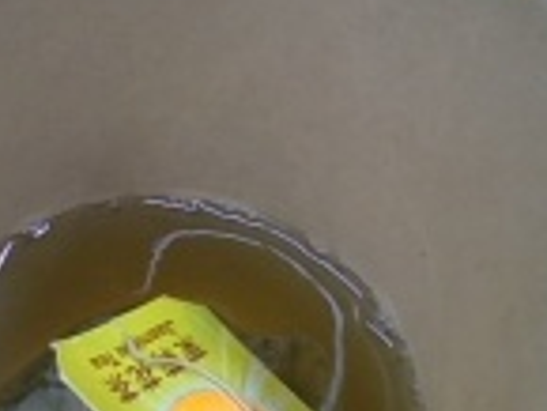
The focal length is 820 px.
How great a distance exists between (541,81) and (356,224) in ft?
0.126

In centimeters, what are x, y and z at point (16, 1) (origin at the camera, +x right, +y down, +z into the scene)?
(-2.9, -2.3, 9.0)

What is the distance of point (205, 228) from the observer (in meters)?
0.132

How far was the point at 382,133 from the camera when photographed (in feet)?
0.339

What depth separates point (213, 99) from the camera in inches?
4.56

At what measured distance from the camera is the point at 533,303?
0.086 meters

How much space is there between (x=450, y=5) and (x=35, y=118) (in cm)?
5.2

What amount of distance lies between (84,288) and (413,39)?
5.9cm

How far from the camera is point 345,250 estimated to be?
123mm

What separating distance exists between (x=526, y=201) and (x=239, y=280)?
0.162ft

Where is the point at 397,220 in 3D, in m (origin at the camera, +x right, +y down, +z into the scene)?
(0.015, 0.002, 0.110)

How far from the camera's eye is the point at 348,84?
103 mm

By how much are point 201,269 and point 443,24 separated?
0.054 metres

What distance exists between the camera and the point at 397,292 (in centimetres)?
11.5

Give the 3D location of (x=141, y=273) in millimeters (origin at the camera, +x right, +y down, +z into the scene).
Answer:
(-21, 11, 126)

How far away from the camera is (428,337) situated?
106mm

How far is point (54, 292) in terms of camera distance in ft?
0.395

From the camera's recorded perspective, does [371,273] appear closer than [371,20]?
No
